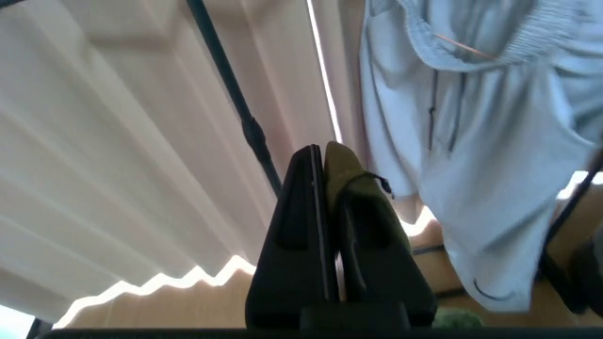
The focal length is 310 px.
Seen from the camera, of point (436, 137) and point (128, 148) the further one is point (128, 148).
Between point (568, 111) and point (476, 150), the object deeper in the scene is point (476, 150).
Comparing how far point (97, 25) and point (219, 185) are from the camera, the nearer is point (97, 25).
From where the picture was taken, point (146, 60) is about 51.5 cm away.
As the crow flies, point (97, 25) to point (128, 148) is 26.1 cm.
